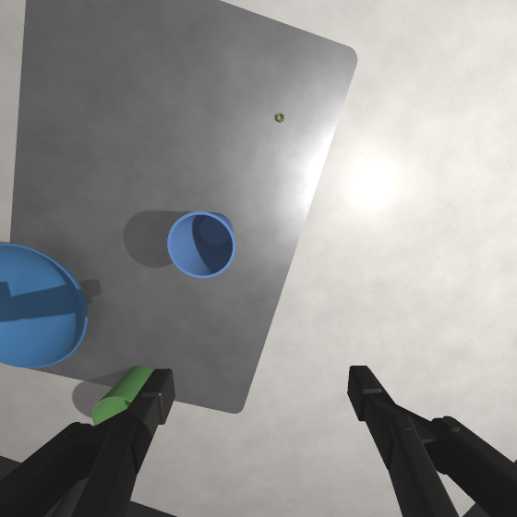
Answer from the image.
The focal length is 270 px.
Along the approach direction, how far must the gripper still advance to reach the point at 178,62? ~12.0 inches
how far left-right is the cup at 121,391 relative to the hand Left: 7.6 inches
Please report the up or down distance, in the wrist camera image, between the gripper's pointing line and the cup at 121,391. Down: 8.0 inches
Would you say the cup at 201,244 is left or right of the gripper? Left
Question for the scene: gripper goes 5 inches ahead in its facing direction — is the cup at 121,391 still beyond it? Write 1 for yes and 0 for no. 1
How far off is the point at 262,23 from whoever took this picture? ~13.4 inches
